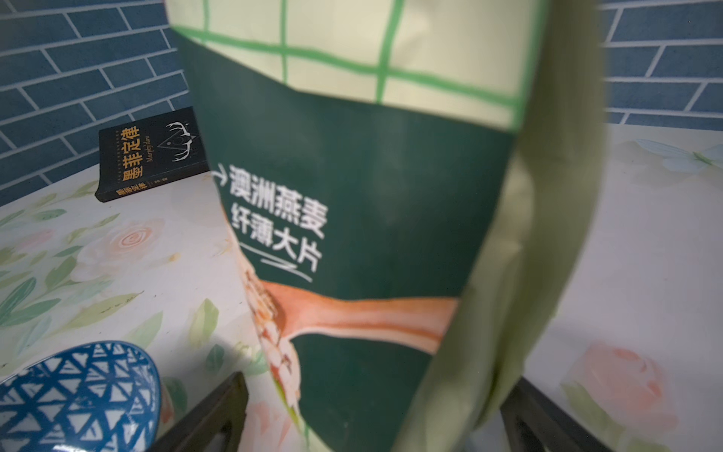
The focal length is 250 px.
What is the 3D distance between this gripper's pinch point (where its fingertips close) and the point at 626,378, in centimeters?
17.2

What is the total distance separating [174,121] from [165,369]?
0.437 meters

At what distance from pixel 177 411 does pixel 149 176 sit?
368mm

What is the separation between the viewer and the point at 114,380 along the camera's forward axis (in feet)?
0.491

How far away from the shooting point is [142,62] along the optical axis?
0.573 m

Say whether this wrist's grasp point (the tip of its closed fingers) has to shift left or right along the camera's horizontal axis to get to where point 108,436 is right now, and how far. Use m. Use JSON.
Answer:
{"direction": "left", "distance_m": 0.151}

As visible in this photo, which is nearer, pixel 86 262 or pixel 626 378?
pixel 626 378

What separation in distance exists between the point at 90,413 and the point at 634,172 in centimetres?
53.0

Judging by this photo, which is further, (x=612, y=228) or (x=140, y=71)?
(x=140, y=71)

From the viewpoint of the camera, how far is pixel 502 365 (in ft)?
0.255

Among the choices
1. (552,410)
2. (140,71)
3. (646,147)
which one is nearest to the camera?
(552,410)

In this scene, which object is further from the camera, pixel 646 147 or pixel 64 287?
pixel 646 147

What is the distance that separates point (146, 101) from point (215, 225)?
518 mm

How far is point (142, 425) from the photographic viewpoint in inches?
5.84

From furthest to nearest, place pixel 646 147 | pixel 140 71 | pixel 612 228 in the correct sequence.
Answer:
pixel 140 71 > pixel 646 147 > pixel 612 228

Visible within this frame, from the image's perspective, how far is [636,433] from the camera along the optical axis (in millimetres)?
135

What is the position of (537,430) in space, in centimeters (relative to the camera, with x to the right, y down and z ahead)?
(4.8, 5.1, 7.1)

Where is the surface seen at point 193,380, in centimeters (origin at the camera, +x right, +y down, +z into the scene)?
(-12.2, 9.7, 18.0)

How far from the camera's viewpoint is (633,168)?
0.997ft

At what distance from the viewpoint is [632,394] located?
0.148 metres

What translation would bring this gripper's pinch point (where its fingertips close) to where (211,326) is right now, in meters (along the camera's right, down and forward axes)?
(-0.128, 0.021, 0.116)

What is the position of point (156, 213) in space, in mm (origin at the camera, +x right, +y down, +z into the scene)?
(-286, -27, 347)

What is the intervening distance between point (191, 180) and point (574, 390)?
1.639 ft

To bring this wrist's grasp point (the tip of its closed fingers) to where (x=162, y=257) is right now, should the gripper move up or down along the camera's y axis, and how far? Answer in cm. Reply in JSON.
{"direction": "up", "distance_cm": 2.7}

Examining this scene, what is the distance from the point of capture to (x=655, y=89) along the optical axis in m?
0.371

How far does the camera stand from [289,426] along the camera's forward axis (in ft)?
0.504

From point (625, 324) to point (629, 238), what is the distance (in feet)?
0.316
